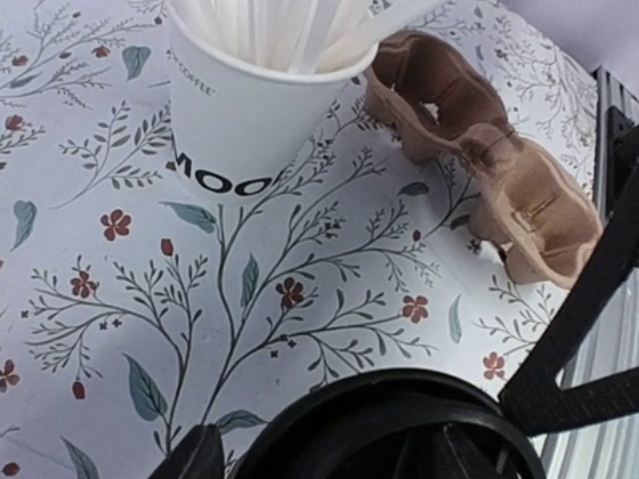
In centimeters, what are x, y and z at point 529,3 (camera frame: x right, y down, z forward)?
(30.3, -33.8, 54.5)

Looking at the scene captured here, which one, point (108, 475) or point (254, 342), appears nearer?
point (108, 475)

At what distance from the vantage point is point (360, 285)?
24.8cm

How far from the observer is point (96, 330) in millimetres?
189

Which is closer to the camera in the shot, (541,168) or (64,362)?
(64,362)

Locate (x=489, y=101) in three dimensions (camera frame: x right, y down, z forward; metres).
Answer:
(0.124, -0.100, 0.305)

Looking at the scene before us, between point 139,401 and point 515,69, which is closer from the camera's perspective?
point 139,401

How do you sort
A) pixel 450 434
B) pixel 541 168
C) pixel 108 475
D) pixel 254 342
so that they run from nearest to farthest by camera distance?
pixel 450 434 → pixel 108 475 → pixel 254 342 → pixel 541 168

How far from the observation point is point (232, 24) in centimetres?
14.4

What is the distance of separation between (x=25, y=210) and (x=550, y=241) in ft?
1.11

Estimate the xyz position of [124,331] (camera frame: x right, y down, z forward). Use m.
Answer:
(-0.090, 0.043, 0.194)

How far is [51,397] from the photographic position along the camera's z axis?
168mm

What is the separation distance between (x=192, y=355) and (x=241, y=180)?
0.283 ft

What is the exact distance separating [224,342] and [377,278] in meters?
0.09

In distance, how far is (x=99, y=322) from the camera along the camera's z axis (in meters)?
0.19

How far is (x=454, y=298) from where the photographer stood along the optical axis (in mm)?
266

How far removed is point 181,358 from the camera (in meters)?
0.20

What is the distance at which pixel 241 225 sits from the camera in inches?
9.44

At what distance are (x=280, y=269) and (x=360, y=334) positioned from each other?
0.178 feet

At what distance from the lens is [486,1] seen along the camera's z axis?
0.49m

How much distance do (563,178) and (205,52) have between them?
10.48 inches

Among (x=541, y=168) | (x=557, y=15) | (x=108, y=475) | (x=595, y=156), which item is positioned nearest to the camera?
(x=108, y=475)

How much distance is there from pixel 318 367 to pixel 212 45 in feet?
0.51
